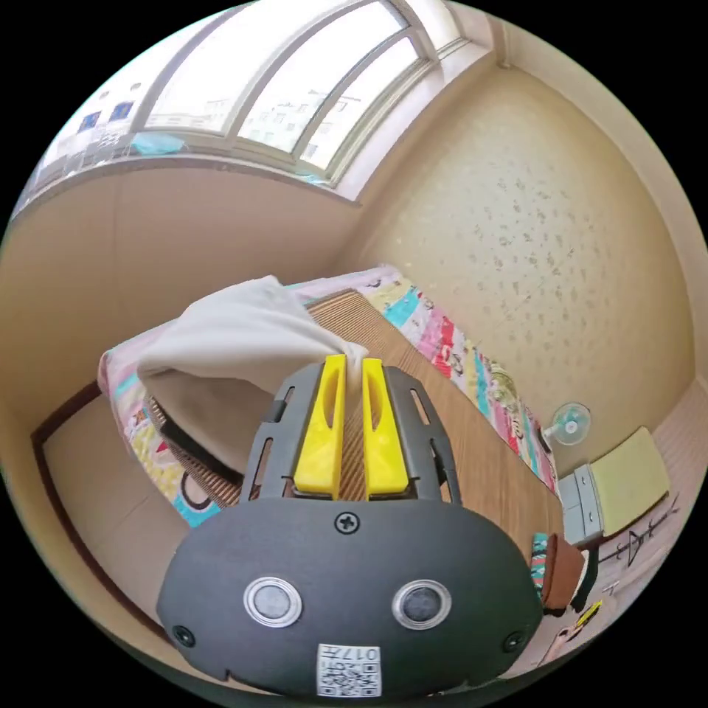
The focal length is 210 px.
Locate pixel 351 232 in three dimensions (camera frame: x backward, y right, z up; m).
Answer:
(-1.685, -0.046, 1.166)

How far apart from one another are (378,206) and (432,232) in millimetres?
528

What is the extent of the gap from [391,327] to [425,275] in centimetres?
91.2

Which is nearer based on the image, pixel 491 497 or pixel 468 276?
pixel 491 497

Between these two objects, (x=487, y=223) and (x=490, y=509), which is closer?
(x=490, y=509)

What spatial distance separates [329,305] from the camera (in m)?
0.787

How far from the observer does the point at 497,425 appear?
1004mm

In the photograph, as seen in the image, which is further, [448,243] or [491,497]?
[448,243]

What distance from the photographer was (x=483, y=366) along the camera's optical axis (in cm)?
141.7

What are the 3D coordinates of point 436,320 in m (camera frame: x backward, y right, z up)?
(-1.414, 0.576, 0.293)

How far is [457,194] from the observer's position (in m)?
1.182

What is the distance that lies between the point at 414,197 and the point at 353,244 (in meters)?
0.683

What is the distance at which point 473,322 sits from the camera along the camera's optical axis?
1.534m

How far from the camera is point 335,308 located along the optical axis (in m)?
0.795

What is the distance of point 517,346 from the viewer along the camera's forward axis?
4.671 feet

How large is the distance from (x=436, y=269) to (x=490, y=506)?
1593 mm

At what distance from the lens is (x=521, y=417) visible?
1.314 meters

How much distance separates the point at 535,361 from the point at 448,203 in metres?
1.474

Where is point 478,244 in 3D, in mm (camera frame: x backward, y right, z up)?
(-1283, 928, 890)

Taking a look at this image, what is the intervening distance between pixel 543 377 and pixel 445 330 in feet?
3.579

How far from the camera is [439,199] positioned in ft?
4.157
